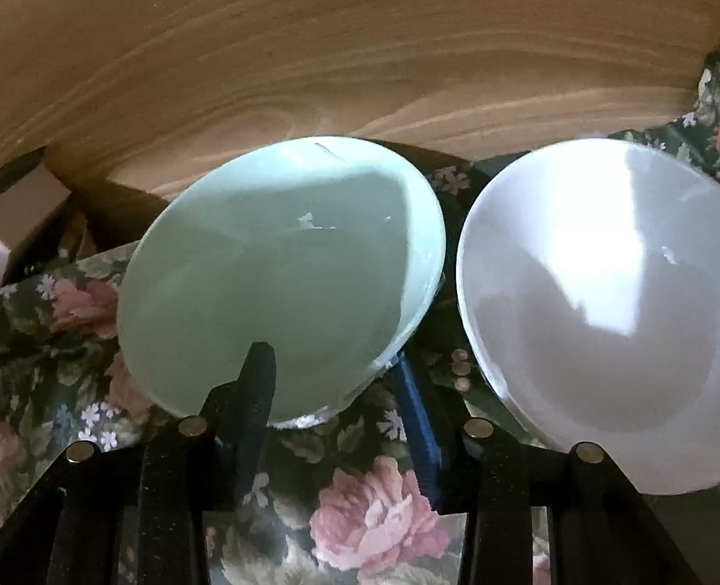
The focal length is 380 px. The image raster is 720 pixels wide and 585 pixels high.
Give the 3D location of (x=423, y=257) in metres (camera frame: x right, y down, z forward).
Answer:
(0.024, -0.013, 0.141)

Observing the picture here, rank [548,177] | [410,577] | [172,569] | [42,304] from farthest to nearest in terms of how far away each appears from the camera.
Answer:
1. [42,304]
2. [548,177]
3. [410,577]
4. [172,569]

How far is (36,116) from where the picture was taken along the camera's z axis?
0.15 meters

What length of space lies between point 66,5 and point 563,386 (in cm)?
27.8

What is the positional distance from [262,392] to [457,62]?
0.535 ft

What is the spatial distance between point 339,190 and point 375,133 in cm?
3.9

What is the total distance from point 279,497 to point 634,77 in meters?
0.27

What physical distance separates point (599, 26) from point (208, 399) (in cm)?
22.3

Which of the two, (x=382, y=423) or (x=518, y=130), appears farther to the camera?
(x=518, y=130)

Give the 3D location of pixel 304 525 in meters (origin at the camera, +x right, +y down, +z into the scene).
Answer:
(-0.020, 0.092, 0.130)

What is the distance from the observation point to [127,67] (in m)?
0.14

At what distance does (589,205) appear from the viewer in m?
0.14

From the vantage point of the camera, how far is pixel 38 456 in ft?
0.54

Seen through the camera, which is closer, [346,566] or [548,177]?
[346,566]

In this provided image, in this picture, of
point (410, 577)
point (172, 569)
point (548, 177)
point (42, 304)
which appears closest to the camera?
point (172, 569)

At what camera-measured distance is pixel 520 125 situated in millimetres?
182

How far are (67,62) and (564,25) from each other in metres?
0.25

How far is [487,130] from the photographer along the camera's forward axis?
7.38 inches

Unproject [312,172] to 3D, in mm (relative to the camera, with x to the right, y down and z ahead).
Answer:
(-24, -61, 187)

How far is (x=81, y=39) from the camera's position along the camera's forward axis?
0.12m

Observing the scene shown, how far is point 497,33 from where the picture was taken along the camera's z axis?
0.453ft

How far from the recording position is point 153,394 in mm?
121

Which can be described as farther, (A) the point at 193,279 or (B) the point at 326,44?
(A) the point at 193,279
